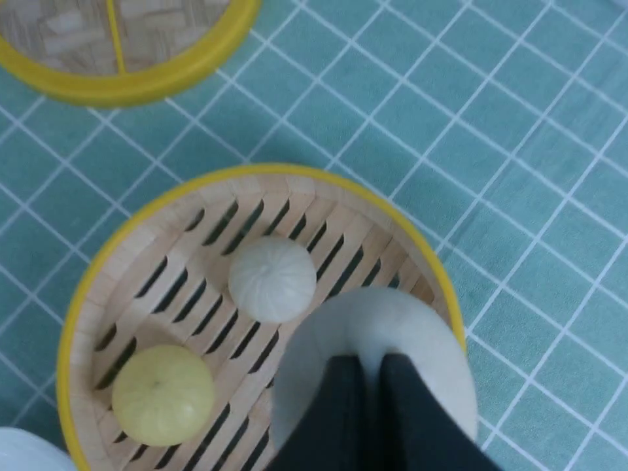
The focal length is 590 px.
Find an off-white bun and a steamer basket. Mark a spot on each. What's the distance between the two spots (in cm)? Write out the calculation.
Off-white bun: at (373, 322), depth ≈ 11.9 cm
Steamer basket: at (152, 299), depth ≈ 37.1 cm
Offset in the image plane ≈ 12.7 cm
Depth offset = 37.1 − 11.9 = 25.2 cm
Straight-line distance = √(offset in the image plane² + depth offset²) = √(12.7² + 25.2²) = 28.2 cm
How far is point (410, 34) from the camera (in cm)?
44.6
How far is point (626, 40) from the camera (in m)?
0.444
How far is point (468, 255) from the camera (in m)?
0.404
